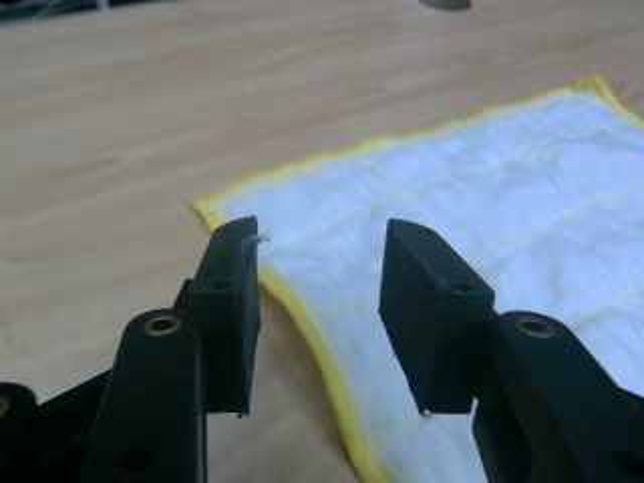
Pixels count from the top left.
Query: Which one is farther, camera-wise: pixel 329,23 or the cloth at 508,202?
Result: pixel 329,23
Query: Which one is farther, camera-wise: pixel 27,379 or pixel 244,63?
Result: pixel 244,63
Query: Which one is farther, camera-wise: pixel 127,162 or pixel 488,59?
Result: pixel 488,59
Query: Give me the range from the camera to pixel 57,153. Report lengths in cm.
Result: 22.4 cm
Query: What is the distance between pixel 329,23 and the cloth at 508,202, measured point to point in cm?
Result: 22.0 cm
